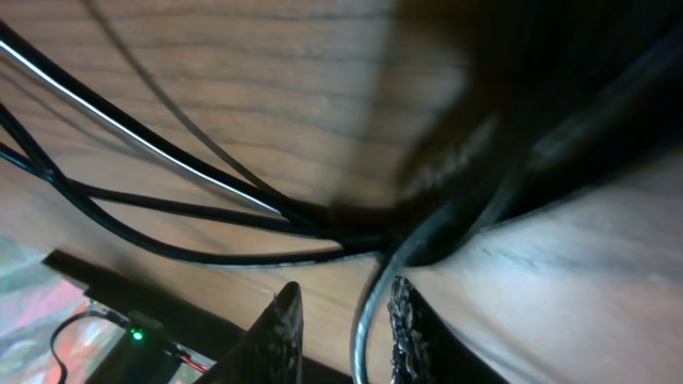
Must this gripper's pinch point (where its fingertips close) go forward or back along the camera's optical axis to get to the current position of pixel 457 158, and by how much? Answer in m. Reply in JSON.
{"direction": "back", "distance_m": 0.029}

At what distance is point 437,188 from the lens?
7.3 centimetres

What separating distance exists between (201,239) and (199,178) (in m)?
0.06

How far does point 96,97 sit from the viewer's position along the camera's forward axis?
0.345ft

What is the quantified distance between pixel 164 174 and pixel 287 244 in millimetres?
52

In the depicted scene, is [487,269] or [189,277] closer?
[487,269]

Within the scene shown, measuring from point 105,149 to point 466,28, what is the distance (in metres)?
0.14

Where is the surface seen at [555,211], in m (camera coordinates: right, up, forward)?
(0.041, -0.004, 0.064)

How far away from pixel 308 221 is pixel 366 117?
0.154ft

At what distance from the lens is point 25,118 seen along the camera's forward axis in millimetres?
146

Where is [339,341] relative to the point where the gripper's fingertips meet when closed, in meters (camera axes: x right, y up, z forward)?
(0.001, -0.048, 0.094)

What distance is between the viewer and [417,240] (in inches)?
3.46

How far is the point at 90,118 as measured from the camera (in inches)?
4.73

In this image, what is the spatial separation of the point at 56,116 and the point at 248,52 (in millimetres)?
109

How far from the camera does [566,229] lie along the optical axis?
0.07 metres

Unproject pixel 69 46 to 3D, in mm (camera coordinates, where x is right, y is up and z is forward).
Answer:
(-73, 39, 93)

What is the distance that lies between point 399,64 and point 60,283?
995 millimetres

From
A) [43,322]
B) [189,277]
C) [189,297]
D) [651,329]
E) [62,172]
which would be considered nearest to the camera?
[651,329]

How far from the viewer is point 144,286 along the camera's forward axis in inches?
13.18

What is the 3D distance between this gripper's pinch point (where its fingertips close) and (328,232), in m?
0.02

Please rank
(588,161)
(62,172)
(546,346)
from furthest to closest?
(62,172), (546,346), (588,161)

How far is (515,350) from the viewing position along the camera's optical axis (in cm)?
11.0

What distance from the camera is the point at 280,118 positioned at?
7.8cm

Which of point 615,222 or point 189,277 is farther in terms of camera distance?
point 189,277

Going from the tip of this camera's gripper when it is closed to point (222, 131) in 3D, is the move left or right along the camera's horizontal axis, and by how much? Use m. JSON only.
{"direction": "left", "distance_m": 0.030}

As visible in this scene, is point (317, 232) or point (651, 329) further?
point (317, 232)

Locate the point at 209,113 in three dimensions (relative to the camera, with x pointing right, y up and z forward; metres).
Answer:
(-0.033, 0.020, 0.088)
